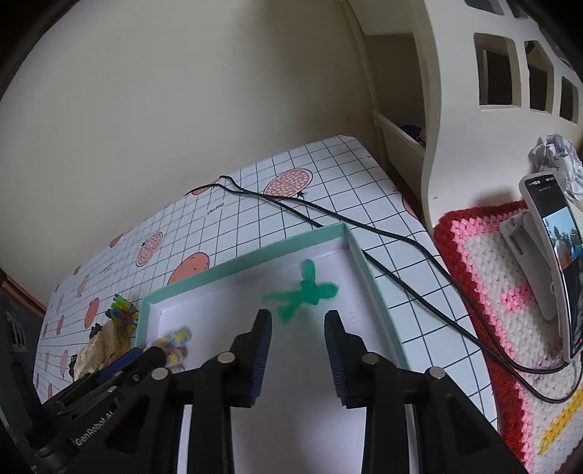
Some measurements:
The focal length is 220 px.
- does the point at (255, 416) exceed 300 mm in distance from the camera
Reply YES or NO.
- NO
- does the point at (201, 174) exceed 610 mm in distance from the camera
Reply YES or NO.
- NO
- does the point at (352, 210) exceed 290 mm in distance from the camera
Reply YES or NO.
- NO
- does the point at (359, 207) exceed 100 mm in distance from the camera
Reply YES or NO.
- YES
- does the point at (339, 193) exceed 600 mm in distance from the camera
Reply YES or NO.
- NO
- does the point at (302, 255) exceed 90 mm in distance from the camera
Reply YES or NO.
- YES
